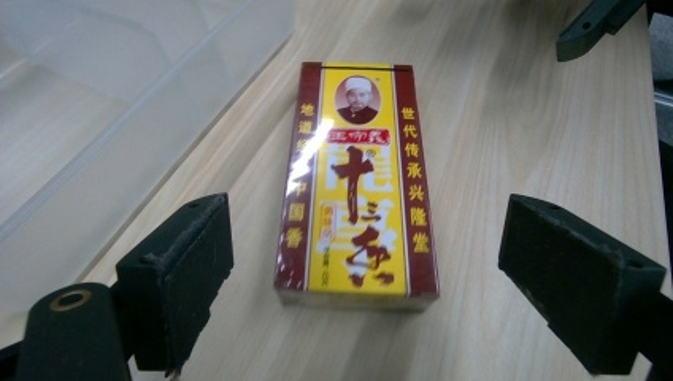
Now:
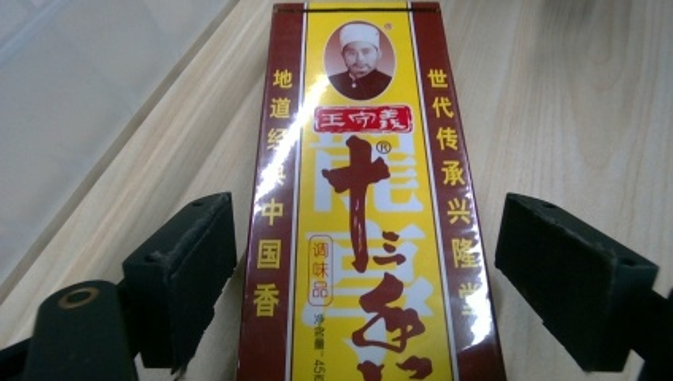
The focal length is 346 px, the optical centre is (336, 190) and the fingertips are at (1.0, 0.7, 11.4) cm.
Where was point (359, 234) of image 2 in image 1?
[353, 203]
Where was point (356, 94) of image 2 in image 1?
[354, 121]
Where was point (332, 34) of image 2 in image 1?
[340, 83]
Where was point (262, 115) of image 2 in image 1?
[293, 131]
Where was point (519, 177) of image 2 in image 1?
[466, 182]
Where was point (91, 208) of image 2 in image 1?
[170, 190]
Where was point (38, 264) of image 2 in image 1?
[133, 226]
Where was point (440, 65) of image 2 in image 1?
[410, 105]
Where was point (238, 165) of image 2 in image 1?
[272, 166]
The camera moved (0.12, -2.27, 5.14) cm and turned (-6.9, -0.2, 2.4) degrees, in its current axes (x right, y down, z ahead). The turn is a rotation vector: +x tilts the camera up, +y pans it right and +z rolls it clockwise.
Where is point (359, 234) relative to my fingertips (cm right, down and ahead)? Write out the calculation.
In image 1: (353, 203)
Lens distortion: small
With the camera's turn undone = (353, 203) rotated by (6.9, 0.2, -2.4) degrees = (354, 161)
Shift in y = 161 - 234 = -73 px
Pixels from centre = 161 - 190 = -29 px
Depth = (focal length * move down - pixels from centre * move ahead) / shift = (346 * (-2.27) - (-29) * 5.14) / (-73) = (-785.42 - (-149.06)) / (-73) = -636.36 / (-73) = 8.7 cm
Right of the camera = (x - centre x) * depth / focal length = (359 - 336) * 8.7 / 346 = 0.6 cm
Down from the camera = (y - centre y) * depth / focal length = (234 - 190) * 8.7 / 346 = 1.1 cm
Offset = (right, down, depth) - fingertips = (0.6, 1.1, 8.7) - (1.0, 0.7, 11.4) = (-0.4, 0.4, -2.7) cm
Between the fingers? maybe
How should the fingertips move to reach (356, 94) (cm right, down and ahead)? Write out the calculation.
In image 1: (354, 121)
Lens distortion: small
With the camera's turn undone = (354, 121) rotated by (6.9, 0.2, -2.4) degrees = (352, 76)
Shift in y = 76 - 94 = -18 px
Pixels from centre = 76 - 190 = -114 px
Depth = (focal length * move down - pixels from centre * move ahead) / shift = (346 * (-2.27) - (-114) * 5.14) / (-18) = (-785.42 - (-585.96)) / (-18) = -199.46 / (-18) = 11.1 cm
Right of the camera = (x - centre x) * depth / focal length = (356 - 336) * 11.1 / 346 = 0.6 cm
Down from the camera = (y - centre y) * depth / focal length = (94 - 190) * 11.1 / 346 = -3.1 cm
Offset = (right, down, depth) - fingertips = (0.6, -3.1, 11.1) - (1.0, 0.7, 11.4) = (-0.4, -3.8, -0.3) cm
Between the fingers? no
